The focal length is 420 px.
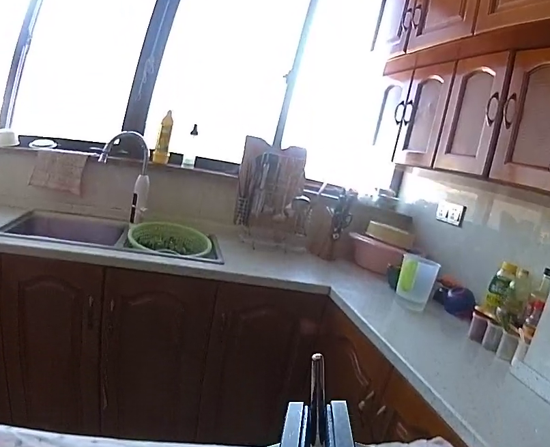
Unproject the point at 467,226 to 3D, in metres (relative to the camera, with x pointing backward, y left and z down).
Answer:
(-1.547, -0.755, -0.009)

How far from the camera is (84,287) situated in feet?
3.885

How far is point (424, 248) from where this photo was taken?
181.3 centimetres

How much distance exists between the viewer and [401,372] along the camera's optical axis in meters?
0.853

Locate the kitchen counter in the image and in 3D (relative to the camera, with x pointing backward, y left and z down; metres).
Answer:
[422,330], at (-1.086, -0.406, 0.288)

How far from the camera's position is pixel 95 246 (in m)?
1.251

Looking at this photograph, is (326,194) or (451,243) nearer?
(451,243)

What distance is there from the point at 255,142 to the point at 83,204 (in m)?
0.748

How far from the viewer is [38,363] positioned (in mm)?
1188

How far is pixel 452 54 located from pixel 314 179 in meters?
0.917

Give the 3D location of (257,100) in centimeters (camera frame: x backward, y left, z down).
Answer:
(-194.0, 8.8, -58.4)

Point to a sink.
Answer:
(59, 232)

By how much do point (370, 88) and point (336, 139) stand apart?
312mm

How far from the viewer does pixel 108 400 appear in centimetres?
126.4

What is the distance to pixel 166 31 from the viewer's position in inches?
70.24

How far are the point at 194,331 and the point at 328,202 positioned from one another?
79.0cm

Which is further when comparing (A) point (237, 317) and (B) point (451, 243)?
(B) point (451, 243)

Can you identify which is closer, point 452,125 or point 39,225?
point 452,125

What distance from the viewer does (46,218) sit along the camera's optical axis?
1517mm
